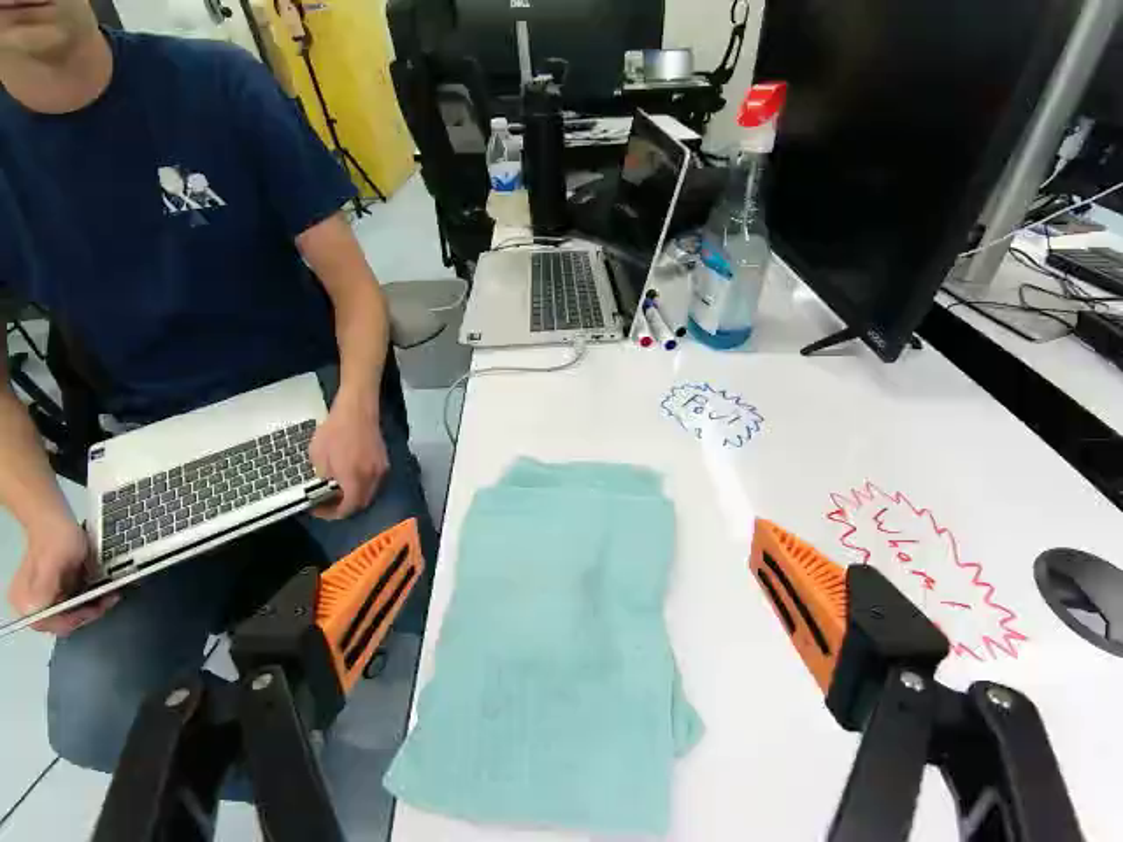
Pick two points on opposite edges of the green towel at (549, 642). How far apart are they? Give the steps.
Physical size ≈ 16.2 cm
Edges: (446, 612), (679, 681)
Size in pixels = sqrt((679 - 446)^2 + (681 - 612)^2) = 243 px
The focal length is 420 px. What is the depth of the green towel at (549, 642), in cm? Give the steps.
Depth = focal length * physical size / size in pixels = 420 * 16.2 / 243 = 28.0 cm
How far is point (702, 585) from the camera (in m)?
0.32
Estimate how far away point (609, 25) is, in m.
1.22
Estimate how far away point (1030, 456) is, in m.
0.40
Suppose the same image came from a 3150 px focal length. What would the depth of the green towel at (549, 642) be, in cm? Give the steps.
Depth = focal length * physical size / size in pixels = 3150 * 16.2 / 243 = 210.0 cm
